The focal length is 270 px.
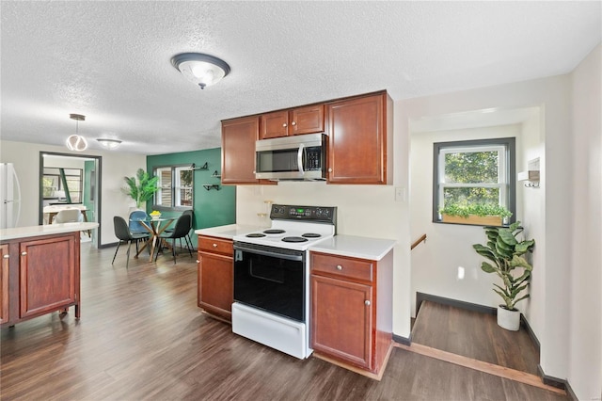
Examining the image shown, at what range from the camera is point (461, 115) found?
7.38 feet

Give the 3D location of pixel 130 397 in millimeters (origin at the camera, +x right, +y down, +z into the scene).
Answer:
(-1085, 1253, 1715)

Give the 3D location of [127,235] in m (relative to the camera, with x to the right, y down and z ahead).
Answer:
(-3.01, 0.61, 4.68)

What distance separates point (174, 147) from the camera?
204 inches

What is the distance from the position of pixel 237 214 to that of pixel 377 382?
230cm

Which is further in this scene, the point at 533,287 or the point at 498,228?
the point at 498,228

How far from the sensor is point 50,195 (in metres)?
7.89

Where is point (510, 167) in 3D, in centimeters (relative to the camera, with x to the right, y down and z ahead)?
(230, -37, 296)

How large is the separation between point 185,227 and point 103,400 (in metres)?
3.65

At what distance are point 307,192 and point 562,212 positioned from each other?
1993 millimetres

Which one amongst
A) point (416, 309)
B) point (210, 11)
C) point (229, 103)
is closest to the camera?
point (210, 11)

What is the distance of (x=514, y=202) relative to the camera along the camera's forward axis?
116 inches

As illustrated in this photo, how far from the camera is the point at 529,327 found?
2551 mm

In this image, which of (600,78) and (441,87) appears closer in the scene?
(600,78)

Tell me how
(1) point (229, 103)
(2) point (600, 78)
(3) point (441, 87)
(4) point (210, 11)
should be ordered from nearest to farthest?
(4) point (210, 11) → (2) point (600, 78) → (3) point (441, 87) → (1) point (229, 103)

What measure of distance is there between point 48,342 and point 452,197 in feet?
14.3

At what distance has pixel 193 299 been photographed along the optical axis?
10.7 feet

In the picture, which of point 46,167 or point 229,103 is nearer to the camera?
point 229,103

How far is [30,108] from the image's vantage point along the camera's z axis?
2662 mm

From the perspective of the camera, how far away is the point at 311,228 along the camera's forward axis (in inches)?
107

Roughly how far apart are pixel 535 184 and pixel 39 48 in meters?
3.60

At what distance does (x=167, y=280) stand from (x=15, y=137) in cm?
341

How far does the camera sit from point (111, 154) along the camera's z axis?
5.97 meters
